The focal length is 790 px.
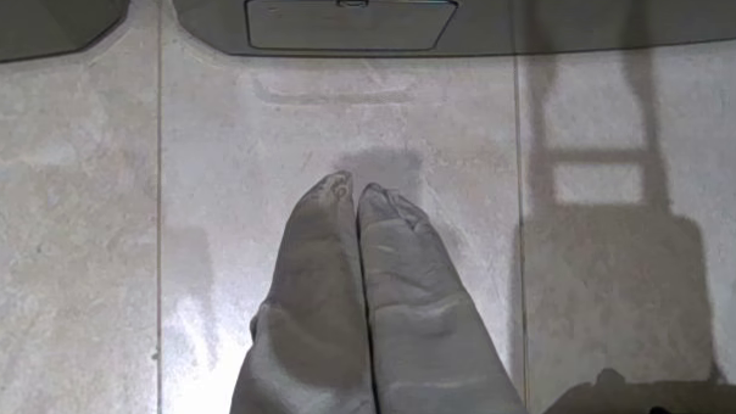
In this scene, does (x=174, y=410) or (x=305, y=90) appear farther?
(x=305, y=90)

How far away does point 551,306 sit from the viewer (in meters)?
0.754

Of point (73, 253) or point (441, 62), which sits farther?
point (441, 62)

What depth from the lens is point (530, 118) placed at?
2.559ft

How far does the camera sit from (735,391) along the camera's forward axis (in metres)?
0.760

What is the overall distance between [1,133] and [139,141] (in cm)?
12.9

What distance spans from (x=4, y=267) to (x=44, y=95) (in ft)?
0.542

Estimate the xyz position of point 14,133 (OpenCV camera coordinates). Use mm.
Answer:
(-331, -70, 724)

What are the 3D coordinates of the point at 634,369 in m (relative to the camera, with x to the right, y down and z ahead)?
(0.241, 0.149, 0.753)

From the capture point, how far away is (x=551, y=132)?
78.0cm

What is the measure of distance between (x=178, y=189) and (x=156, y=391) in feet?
0.615

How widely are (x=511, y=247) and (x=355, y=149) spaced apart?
0.171 meters

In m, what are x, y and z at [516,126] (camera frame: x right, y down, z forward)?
(0.136, -0.075, 0.777)

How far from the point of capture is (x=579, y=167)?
778mm

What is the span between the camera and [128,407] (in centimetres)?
70.1

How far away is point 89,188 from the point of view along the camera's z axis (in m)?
0.726

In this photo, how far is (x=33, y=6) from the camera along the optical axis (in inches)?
24.20

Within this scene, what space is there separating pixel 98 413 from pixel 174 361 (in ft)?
0.277

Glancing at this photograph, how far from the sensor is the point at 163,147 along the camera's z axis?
74.0 centimetres

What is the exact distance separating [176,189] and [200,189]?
2.3 centimetres
